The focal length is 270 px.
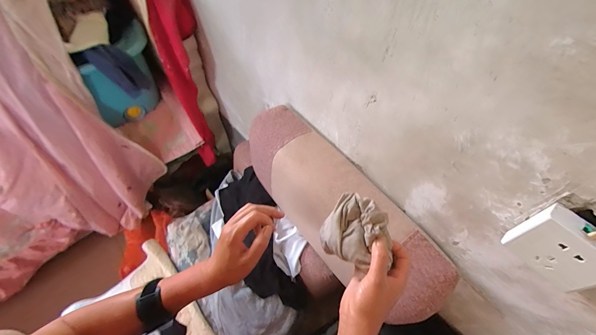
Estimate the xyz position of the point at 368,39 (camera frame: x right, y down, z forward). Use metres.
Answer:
(0.104, -0.189, 0.405)

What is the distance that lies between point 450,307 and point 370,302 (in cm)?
38.6

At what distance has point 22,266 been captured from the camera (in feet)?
4.088

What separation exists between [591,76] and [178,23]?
1.005 m

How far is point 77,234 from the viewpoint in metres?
1.318

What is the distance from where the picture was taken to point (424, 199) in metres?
0.486

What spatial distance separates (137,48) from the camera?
108.1cm

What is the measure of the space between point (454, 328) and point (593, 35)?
638mm

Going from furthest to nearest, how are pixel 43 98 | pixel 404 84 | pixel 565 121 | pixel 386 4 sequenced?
pixel 43 98
pixel 404 84
pixel 386 4
pixel 565 121

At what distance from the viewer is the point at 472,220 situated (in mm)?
427

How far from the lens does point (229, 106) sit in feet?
3.963

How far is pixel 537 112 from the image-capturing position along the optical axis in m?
0.281

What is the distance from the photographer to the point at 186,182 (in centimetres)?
145.0

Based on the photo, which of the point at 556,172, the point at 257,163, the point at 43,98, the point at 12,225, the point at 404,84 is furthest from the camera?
the point at 12,225

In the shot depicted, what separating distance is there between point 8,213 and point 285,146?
114.0 cm

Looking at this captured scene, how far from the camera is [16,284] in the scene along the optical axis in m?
1.252

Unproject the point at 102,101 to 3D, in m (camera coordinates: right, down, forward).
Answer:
(-0.771, -0.261, 1.077)

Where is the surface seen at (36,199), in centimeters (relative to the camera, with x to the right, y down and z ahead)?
(-100.4, 12.4, 105.0)

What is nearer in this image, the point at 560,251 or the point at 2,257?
the point at 560,251

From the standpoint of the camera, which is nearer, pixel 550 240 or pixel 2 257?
pixel 550 240

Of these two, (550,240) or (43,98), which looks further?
(43,98)

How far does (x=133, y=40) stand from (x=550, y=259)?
133.2 centimetres

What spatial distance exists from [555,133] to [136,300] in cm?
56.4
